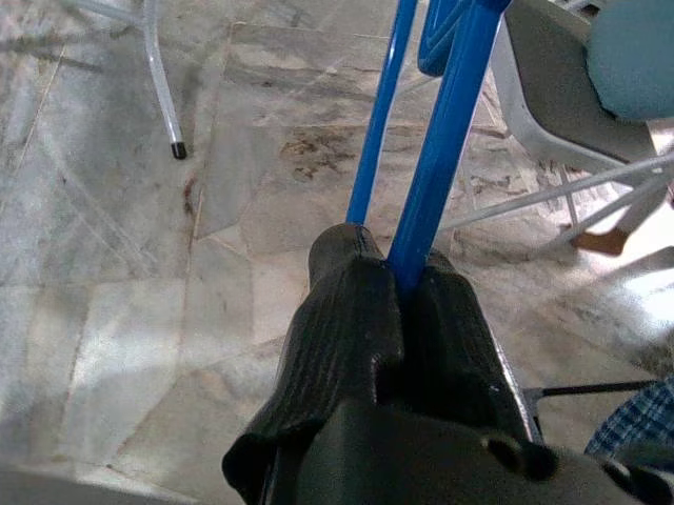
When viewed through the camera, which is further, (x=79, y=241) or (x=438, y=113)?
(x=79, y=241)

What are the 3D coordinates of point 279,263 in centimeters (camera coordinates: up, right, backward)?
(-3.1, -10.8, -81.7)

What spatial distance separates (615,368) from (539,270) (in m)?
0.288

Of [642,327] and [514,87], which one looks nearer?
[514,87]

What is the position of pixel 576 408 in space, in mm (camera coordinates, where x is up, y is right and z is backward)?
(-353, 526, -916)

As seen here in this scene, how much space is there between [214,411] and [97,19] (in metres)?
0.810

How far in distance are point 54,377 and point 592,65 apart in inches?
41.21

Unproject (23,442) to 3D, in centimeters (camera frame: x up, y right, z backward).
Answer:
(-27.4, -43.7, -59.4)

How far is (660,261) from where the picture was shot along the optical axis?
123.6cm

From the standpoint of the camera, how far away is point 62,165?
29.30 inches

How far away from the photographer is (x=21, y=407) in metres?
0.607

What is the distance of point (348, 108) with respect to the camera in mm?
1012

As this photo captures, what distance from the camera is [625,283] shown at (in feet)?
3.757

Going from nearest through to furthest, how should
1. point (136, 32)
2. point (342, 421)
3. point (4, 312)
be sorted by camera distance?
point (342, 421), point (4, 312), point (136, 32)

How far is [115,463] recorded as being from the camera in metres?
0.620

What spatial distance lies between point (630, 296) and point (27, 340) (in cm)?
135.5

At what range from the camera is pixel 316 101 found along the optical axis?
0.985m

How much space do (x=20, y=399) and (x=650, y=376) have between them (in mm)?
1310

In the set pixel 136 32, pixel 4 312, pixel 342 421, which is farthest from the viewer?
pixel 136 32

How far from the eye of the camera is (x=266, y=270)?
803 mm

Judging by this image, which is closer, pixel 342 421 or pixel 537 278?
pixel 342 421

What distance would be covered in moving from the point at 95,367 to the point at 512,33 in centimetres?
88.0

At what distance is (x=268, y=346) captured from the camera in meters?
0.754
